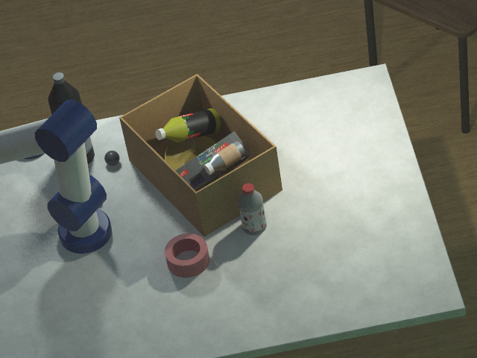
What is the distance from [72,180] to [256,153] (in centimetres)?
55.3

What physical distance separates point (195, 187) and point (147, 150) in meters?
0.168

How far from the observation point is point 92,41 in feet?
21.248

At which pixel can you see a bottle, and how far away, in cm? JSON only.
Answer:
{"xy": [190, 126], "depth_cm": 481.5}

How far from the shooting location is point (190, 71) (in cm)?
630.0

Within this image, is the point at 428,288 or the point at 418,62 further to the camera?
the point at 418,62

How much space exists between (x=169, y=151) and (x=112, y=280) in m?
0.449

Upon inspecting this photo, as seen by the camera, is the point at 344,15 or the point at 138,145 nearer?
the point at 138,145

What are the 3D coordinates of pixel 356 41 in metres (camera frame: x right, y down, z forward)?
(0.425, -0.494, 6.305)

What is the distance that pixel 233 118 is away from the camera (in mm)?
4813

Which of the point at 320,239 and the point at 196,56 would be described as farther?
the point at 196,56

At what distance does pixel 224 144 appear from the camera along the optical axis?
474.1 cm

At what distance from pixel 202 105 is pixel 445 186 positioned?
113.5 cm

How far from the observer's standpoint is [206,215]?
15.273 feet

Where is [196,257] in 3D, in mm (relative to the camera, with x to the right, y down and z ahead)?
(-110, 206, 4586)

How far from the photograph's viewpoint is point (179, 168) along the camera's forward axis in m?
4.708

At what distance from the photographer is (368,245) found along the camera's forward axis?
4.610 meters

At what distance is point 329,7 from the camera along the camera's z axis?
645.2 cm
